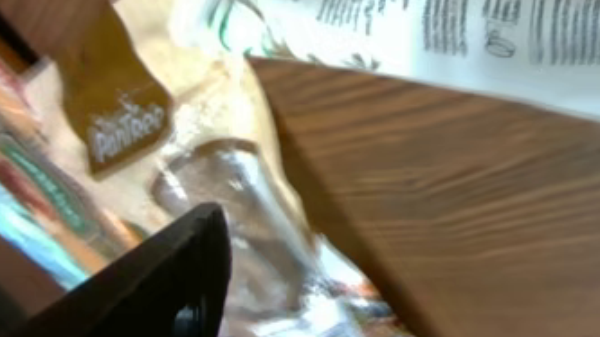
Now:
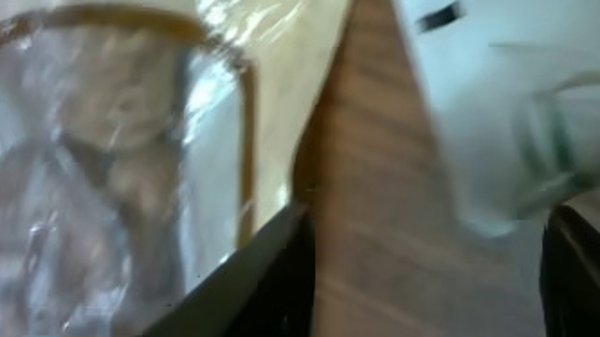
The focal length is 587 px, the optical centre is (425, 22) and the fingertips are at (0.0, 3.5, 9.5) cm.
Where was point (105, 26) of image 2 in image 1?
[186, 164]
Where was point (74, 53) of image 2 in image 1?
[183, 182]
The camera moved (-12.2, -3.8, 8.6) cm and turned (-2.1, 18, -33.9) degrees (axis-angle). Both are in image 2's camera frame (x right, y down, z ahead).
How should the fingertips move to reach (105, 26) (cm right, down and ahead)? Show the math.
Match in image 1: (186, 164)
Lens distortion: small
Corrected for the turn = (186, 164) rotated by (2.1, -18, 33.9) degrees = (-103, -81)
Disparity in x = -103 - 105 = -208 px
Pixels from centre = -103 - 425 = -528 px
Depth = (focal length · move right - pixels from centre · move ahead) / disparity = (587 · (-12.2) - (-528) · 8.6) / (-208) = (-7161.4 - (-4540.8)) / (-208) = -2620.6 / (-208) = 12.6 cm
Right of the camera = (x - centre x) · depth / focal length = (105 - 425) · 12.6 / 587 = -6.9 cm
Down from the camera = (y - centre y) · depth / focal length = (26 - 22) · 12.6 / 587 = 0.1 cm
From the fingertips = (right, down, depth) - fingertips = (-6.9, 0.1, 12.6) - (0.0, 3.5, 9.5) = (-6.9, -3.4, 3.1) cm
Between the fingers? no
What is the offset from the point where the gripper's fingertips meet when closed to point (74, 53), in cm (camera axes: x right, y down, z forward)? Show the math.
Match in image 1: (183, 182)
Lens distortion: small
Corrected for the turn = (183, 182) rotated by (2.1, -18, 33.9) degrees = (-120, -65)
Disparity in x = -120 - 74 = -194 px
Pixels from centre = -120 - 425 = -545 px
Depth = (focal length · move right - pixels from centre · move ahead) / disparity = (587 · (-12.2) - (-545) · 8.6) / (-194) = (-7161.4 - (-4687)) / (-194) = -2474.4 / (-194) = 12.8 cm
Right of the camera = (x - centre x) · depth / focal length = (74 - 425) · 12.8 / 587 = -7.7 cm
Down from the camera = (y - centre y) · depth / focal length = (53 - 22) · 12.8 / 587 = 0.7 cm
From the fingertips = (right, down, depth) - fingertips = (-7.7, 0.7, 12.8) - (0.0, 3.5, 9.5) = (-7.7, -2.8, 3.3) cm
Between the fingers? no
